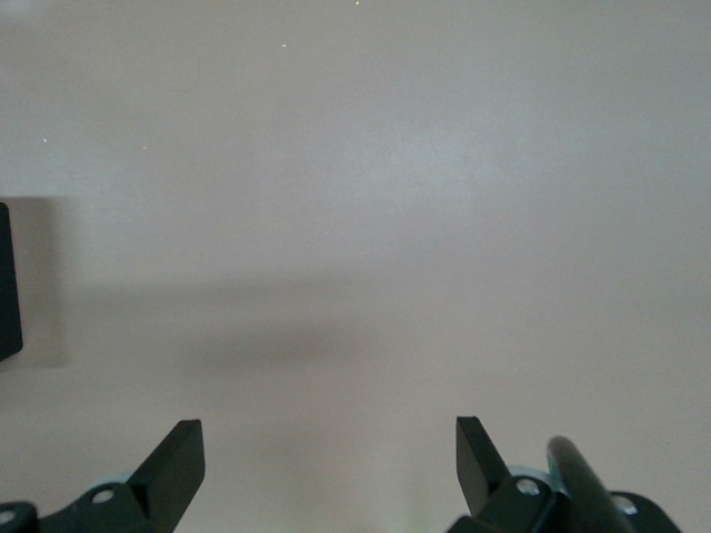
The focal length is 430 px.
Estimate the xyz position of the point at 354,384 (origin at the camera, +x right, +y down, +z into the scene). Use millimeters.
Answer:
(-5, 174, 643)

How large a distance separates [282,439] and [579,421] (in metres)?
0.45

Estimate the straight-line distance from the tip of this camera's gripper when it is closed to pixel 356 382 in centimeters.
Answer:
49.2

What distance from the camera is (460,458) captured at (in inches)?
5.90

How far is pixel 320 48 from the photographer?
58.4 cm

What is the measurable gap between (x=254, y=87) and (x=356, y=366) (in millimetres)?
424

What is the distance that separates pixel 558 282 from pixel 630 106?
10.30 inches

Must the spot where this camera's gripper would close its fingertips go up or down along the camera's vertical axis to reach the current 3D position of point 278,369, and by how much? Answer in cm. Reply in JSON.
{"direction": "down", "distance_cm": 9.1}

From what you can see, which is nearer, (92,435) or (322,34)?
(322,34)

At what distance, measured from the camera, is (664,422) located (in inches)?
25.35

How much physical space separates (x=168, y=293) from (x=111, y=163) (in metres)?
0.20

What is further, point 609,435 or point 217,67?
point 609,435

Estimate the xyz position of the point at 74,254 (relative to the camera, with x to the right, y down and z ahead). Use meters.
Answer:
(-0.415, -0.020, 0.624)

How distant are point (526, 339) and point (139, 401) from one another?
0.59 meters

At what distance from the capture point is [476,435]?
0.13 meters

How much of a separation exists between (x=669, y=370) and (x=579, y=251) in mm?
230

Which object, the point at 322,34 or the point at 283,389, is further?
the point at 283,389

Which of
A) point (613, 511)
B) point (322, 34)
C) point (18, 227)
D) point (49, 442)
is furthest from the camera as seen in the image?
point (49, 442)

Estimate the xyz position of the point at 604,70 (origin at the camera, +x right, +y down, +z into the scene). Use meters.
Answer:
(0.337, -0.271, 0.582)

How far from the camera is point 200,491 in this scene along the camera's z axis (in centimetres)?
66.7

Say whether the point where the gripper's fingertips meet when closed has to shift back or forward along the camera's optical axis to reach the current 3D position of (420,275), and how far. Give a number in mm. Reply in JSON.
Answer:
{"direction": "forward", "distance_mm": 458}

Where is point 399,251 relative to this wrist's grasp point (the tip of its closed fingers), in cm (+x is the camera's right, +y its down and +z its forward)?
(7.0, -8.4, 45.4)

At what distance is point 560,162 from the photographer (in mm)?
599

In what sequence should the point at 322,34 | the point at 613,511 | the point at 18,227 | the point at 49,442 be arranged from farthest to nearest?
the point at 49,442 → the point at 18,227 → the point at 322,34 → the point at 613,511

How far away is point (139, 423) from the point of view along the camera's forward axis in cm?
65.6

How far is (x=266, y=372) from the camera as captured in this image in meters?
0.64

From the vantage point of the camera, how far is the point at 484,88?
1.928 ft
